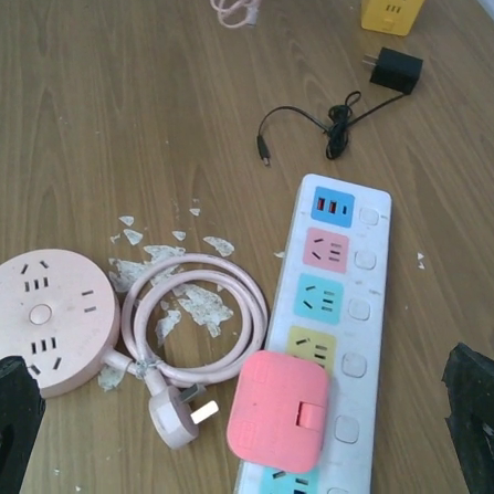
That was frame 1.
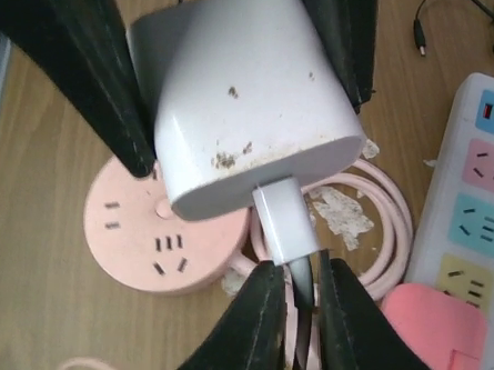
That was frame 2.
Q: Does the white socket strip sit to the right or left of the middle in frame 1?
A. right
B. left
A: A
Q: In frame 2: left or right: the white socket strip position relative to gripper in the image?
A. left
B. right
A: B
